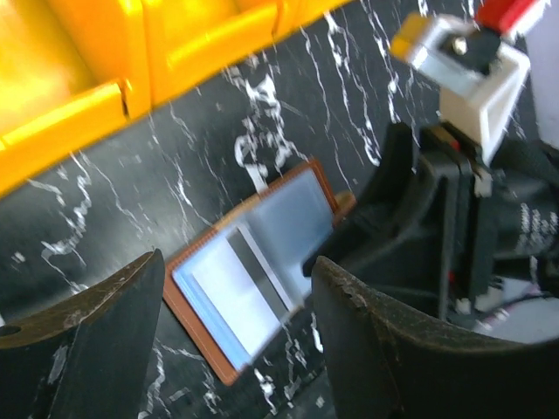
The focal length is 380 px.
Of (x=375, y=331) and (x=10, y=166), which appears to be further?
(x=10, y=166)

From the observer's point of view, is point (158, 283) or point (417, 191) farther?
point (417, 191)

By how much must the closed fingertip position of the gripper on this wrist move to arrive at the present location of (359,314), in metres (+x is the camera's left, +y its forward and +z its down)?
(-0.036, -0.060, 0.005)

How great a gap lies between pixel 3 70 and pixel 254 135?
166 mm

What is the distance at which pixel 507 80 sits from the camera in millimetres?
177

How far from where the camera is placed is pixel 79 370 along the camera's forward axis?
0.068 meters

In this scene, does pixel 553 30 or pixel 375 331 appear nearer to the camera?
pixel 375 331

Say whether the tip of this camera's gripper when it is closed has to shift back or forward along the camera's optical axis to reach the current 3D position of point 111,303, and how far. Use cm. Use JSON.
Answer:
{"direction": "back", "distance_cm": 6.1}

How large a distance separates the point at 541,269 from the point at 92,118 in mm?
490

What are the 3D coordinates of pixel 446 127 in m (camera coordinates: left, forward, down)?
(-0.090, 0.215, -0.044)

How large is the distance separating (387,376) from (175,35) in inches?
9.52

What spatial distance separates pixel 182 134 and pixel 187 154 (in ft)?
0.045

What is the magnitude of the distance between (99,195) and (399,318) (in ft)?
0.636

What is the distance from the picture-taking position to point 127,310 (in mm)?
96

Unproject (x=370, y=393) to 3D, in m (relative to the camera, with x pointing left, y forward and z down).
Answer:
(-0.019, 0.081, 0.039)

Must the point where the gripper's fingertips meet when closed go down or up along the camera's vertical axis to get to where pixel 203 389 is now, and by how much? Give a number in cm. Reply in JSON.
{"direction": "down", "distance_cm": 11.3}

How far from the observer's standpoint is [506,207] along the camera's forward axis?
0.203m

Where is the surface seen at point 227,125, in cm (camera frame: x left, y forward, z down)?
(3.8, 27.5, -6.2)

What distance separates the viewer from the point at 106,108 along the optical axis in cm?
18.2

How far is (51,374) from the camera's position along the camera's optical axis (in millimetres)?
57

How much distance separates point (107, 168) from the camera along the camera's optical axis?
22.2 centimetres

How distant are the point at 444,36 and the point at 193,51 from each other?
0.411 ft

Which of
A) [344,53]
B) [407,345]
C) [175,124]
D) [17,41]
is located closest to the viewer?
[407,345]

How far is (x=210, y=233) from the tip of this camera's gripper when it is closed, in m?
0.121

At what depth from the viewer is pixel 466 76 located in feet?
0.602

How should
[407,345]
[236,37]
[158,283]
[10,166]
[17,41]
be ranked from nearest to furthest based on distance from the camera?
[407,345] → [158,283] → [10,166] → [17,41] → [236,37]

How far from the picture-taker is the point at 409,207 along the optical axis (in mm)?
200
